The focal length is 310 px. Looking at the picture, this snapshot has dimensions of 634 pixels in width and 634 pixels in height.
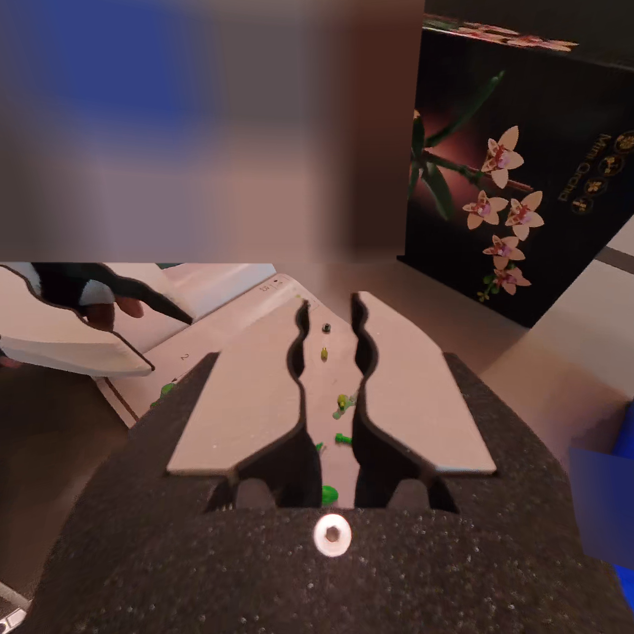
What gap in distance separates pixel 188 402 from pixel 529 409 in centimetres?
25.4

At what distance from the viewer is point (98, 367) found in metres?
0.150

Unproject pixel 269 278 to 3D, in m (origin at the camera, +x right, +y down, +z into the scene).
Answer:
(-0.047, -0.039, 0.319)

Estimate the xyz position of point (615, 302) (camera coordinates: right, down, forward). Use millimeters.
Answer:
(327, -16, 314)

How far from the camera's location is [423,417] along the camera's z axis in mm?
72

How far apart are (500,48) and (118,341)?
28.4cm

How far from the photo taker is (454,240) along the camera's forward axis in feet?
0.938

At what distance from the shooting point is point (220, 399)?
3.09 inches

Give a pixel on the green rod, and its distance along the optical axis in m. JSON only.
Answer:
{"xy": [343, 438], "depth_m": 0.206}

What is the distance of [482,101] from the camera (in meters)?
0.214

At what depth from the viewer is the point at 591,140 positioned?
7.30 inches

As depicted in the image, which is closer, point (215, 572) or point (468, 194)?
point (215, 572)

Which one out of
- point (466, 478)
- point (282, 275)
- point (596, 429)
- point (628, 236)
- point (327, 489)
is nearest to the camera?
point (466, 478)

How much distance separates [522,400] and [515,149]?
0.623 feet

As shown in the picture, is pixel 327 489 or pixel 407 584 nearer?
pixel 407 584

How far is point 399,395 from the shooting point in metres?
0.078

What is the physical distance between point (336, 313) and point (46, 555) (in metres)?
0.239

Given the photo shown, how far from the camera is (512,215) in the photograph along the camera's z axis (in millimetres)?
239
